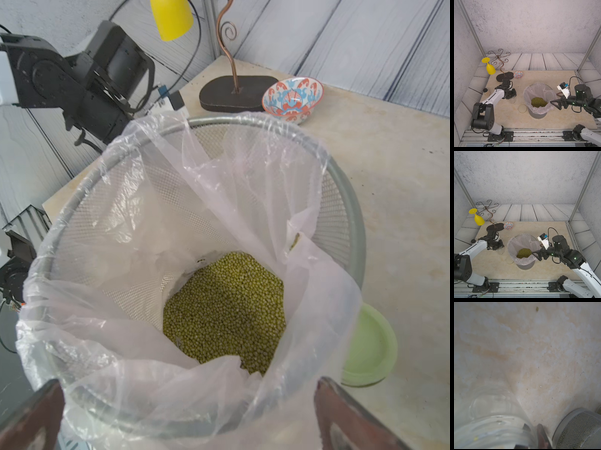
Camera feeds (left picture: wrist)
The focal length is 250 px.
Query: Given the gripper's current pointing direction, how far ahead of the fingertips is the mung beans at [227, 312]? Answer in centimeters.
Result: 21.9 cm.
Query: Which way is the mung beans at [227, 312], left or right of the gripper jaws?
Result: Right.
